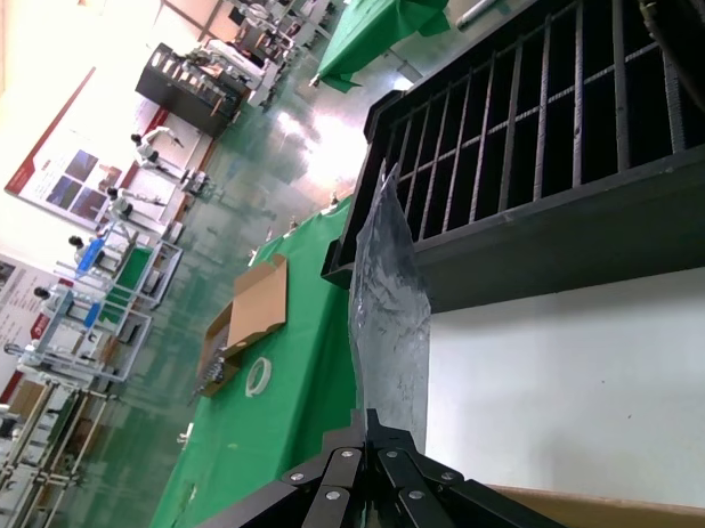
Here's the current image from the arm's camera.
Compute the depth of the point at <19, 470> in camera coordinates. (Unit: centimeters)
Answer: About 525.6 cm
Along the viewing direction, how far away is the point at <67, 445> in centimeters?
Answer: About 557.6 cm
Work out which of the point at <194, 191> and the point at <479, 160> is closer to the camera.
Answer: The point at <479, 160>
What distance separates the point at <561, 250> from the camera in centimeters?
Answer: About 42.6 cm
distance camera the point at <601, 494>
(Unit: centimeters)
Answer: About 38.8 cm
camera to the point at <218, 420> distance pls
(Unit: centimeters)
Answer: About 113.9 cm
